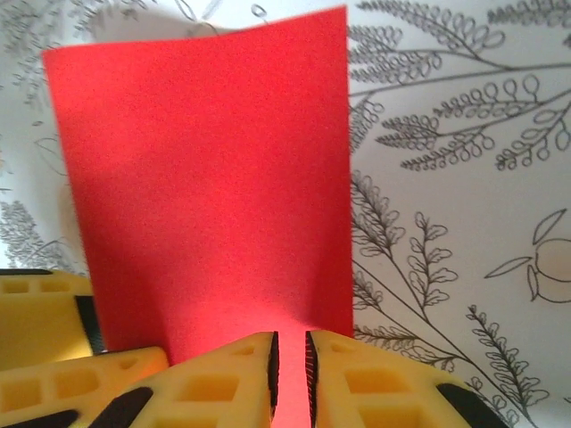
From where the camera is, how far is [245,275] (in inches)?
4.14

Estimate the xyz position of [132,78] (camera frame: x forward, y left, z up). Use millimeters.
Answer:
(102, 46, 40)

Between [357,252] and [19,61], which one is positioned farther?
[19,61]

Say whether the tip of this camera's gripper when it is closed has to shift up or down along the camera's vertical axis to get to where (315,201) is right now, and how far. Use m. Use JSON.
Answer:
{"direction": "up", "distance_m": 0.039}

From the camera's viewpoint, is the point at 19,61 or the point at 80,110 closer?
the point at 80,110

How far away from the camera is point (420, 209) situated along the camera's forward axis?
0.078 meters

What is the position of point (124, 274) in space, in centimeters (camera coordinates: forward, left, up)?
(12.2, 5.8, -2.1)

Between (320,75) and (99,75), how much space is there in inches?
2.74

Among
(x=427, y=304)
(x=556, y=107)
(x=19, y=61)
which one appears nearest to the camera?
(x=556, y=107)

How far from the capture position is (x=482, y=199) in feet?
0.234

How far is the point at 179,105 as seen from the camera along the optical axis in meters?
0.099

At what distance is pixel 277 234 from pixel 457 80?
0.056 m

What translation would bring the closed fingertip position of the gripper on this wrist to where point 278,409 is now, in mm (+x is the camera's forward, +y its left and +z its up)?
(20, 4, -29)

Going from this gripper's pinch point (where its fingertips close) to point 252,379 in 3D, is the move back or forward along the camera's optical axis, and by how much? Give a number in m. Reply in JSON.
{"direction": "back", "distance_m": 0.027}

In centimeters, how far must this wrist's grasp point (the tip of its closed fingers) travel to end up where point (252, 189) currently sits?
4.4

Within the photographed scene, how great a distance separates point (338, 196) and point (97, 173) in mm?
80

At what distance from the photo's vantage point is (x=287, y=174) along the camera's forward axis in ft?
0.300

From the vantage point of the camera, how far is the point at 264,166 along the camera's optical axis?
0.094 m

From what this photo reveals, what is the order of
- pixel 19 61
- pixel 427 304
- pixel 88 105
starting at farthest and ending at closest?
pixel 19 61 > pixel 88 105 > pixel 427 304

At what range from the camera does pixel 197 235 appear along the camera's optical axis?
0.356 ft

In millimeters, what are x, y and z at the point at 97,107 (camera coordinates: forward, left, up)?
(108, 59, 33)

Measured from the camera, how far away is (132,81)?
0.335 feet

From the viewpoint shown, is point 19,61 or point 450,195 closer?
point 450,195

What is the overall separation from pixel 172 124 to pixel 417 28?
69mm

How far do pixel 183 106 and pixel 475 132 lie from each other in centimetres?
7.5

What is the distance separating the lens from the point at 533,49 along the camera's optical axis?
0.062m
